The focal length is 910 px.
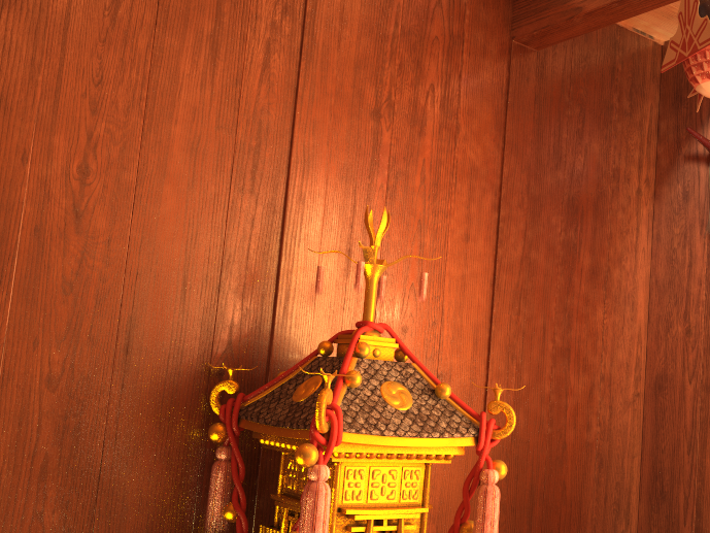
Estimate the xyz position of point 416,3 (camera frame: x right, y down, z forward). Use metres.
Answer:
(0.20, -0.86, 2.98)

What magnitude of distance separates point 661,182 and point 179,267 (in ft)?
6.60

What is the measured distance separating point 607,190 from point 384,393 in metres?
1.58

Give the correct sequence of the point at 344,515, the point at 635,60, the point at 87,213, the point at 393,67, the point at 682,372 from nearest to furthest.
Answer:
the point at 344,515 < the point at 87,213 < the point at 393,67 < the point at 682,372 < the point at 635,60

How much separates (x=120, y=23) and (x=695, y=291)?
220 centimetres

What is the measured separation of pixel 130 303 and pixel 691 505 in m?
2.11

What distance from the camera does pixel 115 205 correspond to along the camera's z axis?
2431mm

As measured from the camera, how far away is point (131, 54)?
8.13ft

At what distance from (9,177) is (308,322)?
87cm

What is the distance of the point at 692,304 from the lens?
3.33 metres

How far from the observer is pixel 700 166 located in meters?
3.39

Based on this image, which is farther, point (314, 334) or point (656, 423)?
point (656, 423)

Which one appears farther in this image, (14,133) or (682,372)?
(682,372)

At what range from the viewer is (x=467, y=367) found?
3.00m

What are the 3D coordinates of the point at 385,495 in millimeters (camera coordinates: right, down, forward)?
(77, 571, 2274)

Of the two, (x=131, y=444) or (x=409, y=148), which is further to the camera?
(x=409, y=148)

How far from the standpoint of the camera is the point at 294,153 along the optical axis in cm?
270

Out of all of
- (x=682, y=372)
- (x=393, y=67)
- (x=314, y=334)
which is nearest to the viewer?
(x=314, y=334)

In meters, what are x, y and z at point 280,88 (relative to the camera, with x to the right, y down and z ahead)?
(-0.21, -0.52, 2.70)

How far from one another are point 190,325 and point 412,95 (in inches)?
41.0

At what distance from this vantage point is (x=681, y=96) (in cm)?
352

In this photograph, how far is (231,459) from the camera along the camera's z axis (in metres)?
2.44

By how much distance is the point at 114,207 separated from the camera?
2.43m
